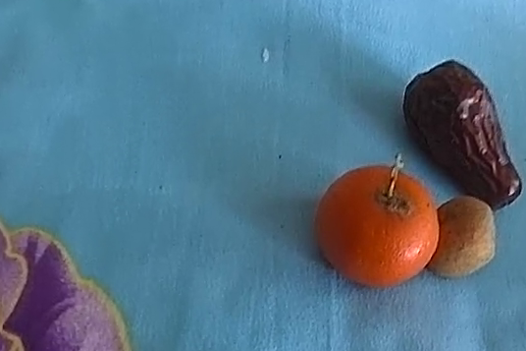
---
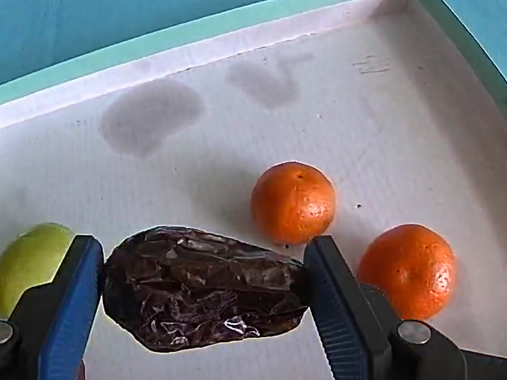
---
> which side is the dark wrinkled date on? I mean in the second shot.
left
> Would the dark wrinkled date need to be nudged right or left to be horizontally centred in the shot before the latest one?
left
